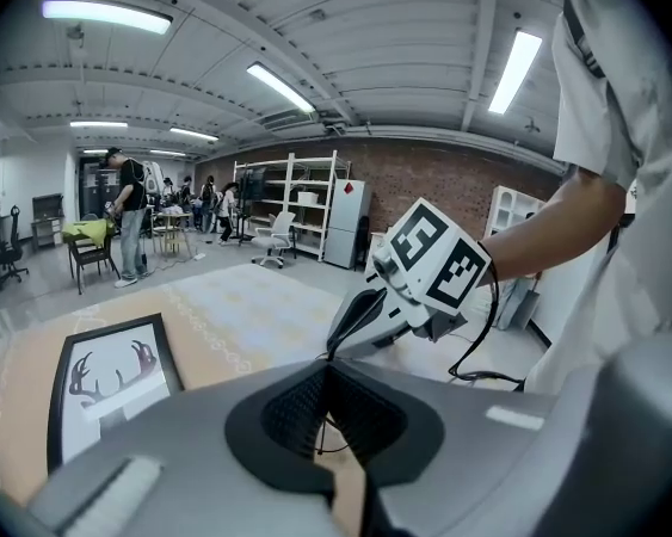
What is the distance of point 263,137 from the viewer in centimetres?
397.1

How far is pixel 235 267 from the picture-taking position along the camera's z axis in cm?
43.1

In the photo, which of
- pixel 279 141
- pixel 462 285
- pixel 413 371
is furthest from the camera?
pixel 279 141

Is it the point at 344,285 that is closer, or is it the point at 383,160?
the point at 344,285

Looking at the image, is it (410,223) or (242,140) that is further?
(242,140)

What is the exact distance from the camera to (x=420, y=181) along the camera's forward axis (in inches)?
111.00

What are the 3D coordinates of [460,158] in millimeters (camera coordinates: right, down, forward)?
(2120, -1861, 2436)

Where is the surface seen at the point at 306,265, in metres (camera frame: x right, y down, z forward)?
(-0.518, -0.053, 3.063)

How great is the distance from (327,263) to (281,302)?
3066 millimetres

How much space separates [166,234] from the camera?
2.100 metres

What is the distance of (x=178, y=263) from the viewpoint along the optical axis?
214.1 cm

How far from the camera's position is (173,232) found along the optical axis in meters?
2.307

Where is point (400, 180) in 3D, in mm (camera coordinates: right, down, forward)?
(1174, -1581, 2969)

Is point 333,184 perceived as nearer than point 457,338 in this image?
No

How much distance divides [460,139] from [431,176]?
0.772 m

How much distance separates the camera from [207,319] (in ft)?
0.754

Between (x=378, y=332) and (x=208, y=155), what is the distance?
7426mm

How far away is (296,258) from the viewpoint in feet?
10.880

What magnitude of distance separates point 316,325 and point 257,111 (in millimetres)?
4493

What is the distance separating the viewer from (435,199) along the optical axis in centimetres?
277.5

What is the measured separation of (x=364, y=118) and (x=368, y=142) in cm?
52.9

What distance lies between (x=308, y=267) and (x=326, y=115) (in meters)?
3.005

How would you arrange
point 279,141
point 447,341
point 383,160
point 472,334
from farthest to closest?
point 279,141 > point 383,160 > point 472,334 > point 447,341
